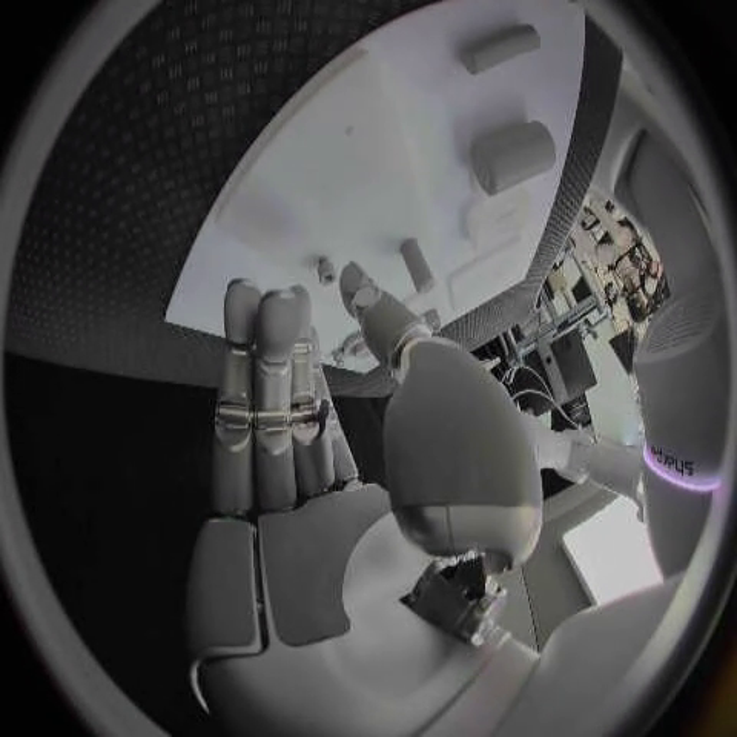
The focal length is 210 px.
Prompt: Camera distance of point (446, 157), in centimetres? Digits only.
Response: 11.1

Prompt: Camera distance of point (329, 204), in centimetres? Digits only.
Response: 11.7

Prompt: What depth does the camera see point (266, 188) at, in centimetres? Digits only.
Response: 9.3

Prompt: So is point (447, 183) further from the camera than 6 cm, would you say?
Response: yes

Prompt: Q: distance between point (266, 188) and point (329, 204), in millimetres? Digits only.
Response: 41

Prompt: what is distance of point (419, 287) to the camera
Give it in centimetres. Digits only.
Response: 15.2

